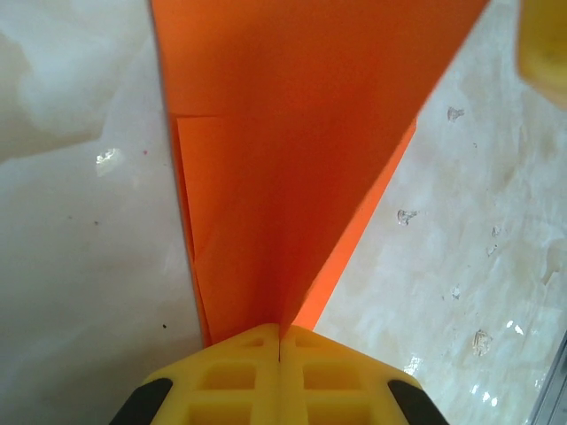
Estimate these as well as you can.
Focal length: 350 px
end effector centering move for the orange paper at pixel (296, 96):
0.2 inches to the right and 2.3 inches up
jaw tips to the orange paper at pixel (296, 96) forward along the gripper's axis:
1.2 inches
